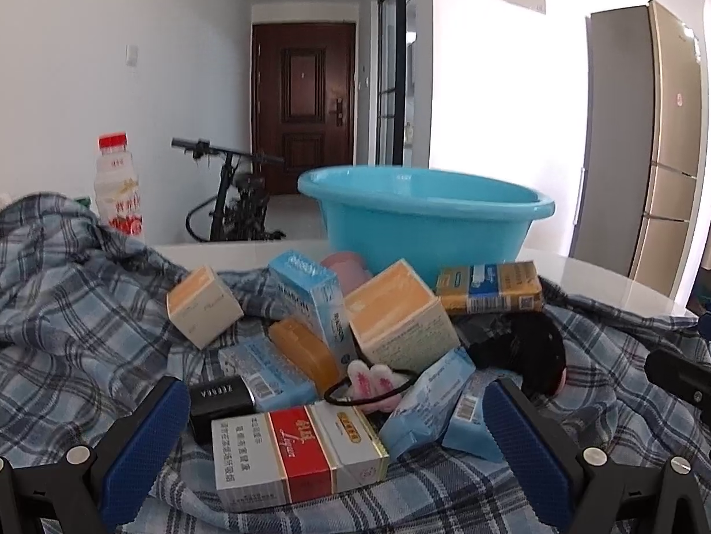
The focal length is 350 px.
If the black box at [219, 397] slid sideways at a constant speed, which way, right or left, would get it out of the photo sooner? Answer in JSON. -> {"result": "left"}
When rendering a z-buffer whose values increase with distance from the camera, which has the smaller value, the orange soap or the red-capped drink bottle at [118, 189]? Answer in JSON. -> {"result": "the orange soap"}
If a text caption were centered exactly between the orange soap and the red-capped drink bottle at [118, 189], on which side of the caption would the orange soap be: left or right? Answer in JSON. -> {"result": "right"}
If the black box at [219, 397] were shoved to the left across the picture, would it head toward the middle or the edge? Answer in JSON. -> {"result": "the edge"}
